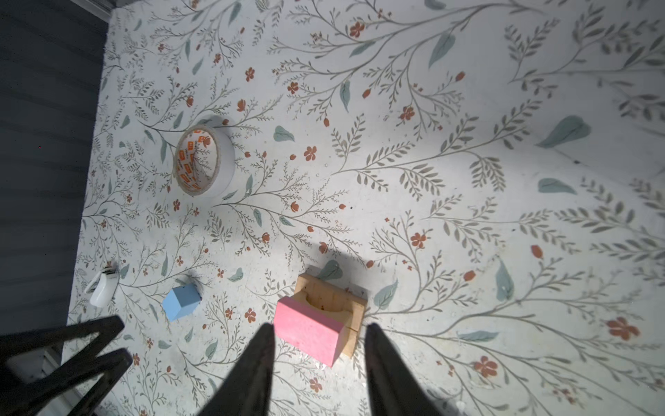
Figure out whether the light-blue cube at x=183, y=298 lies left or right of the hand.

left

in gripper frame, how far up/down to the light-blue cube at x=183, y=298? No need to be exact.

down: 0.16 m

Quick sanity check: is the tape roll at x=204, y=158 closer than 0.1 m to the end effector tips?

no

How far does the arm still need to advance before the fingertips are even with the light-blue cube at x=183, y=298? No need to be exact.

0.16 m

